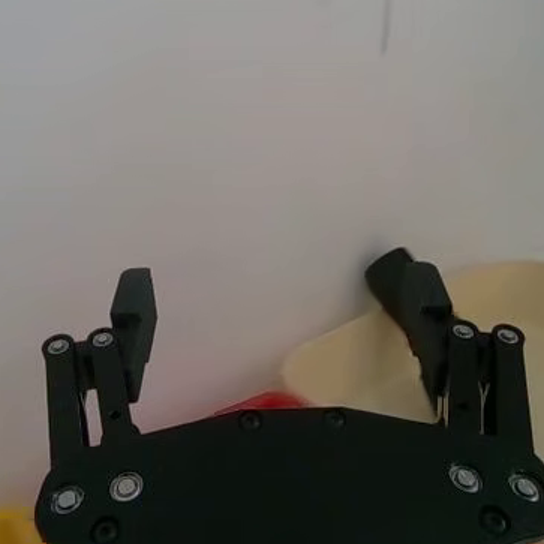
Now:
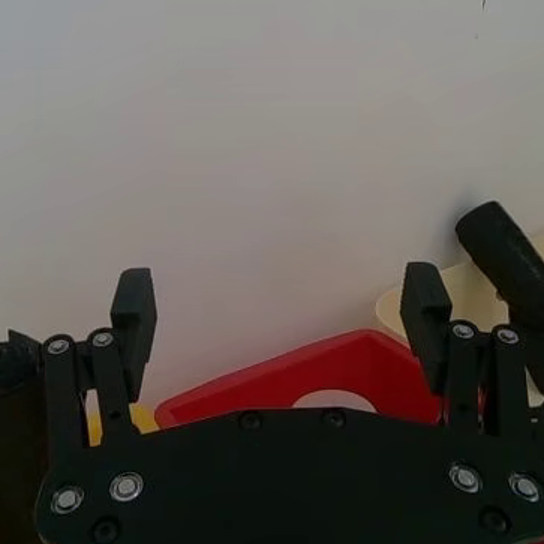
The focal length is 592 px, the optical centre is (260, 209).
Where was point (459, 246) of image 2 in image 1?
[368, 294]
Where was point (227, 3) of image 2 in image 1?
[105, 53]
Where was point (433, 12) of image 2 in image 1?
[332, 60]
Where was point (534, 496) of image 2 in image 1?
on the gripper
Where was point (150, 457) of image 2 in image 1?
on the gripper
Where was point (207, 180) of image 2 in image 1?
[89, 244]
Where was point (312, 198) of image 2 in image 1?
[209, 256]
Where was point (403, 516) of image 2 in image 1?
on the gripper
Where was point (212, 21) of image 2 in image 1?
[88, 72]
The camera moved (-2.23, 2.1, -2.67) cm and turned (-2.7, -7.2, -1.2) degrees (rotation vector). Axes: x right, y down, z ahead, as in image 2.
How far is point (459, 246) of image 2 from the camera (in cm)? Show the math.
Match in image 1: (368, 294)
Lens distortion: small
With the camera's turn undone = (368, 294) rotated by (2.7, 7.2, 1.2) degrees = (445, 271)
Parallax in y = 271 − 246 = 25 px
Pixels from centre = 271 − 209 = 62 px
Depth = (focal length × move down − pixels from centre × move ahead) / parallax = (592 × 2.1 − 62 × (-2.67)) / 25 = (1243.2 − (-165.54)) / 25 = 1408.74 / 25 = 56.3 cm
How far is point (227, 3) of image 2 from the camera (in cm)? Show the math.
Match in image 1: (105, 53)
Lens distortion: small
With the camera's turn undone = (105, 53) rotated by (2.7, 7.2, 1.2) degrees = (184, 24)
Parallax in x = 184 − 227 = -43 px
Pixels from centre = 184 − 260 = -76 px
Depth = (focal length × move right − pixels from centre × move ahead) / parallax = (592 × (-2.23) − (-76) × (-2.67)) / (-43) = (-1320.16 − 202.92) / (-43) = -1523.08 / (-43) = 35.4 cm
